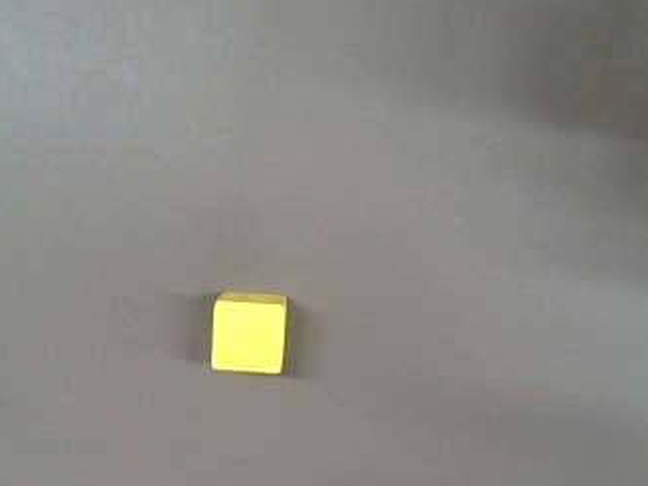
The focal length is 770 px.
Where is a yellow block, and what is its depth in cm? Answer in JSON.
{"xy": [249, 323], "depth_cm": 53.1}
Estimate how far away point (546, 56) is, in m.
0.53
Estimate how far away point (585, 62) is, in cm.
53.1
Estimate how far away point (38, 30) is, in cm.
54.7
